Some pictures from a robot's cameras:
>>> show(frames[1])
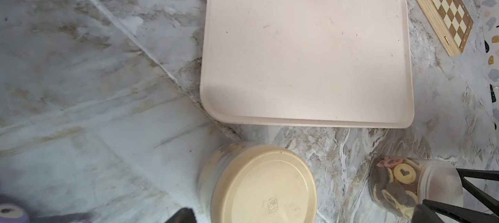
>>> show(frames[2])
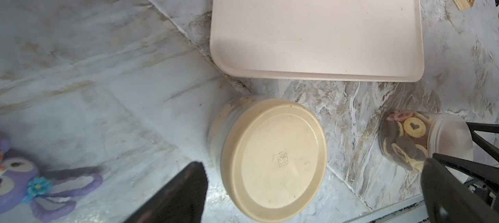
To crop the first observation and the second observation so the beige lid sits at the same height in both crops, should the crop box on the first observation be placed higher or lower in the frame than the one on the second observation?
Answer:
Lower
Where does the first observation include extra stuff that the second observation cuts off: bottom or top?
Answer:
Top
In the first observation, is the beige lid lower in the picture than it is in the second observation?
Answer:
Yes
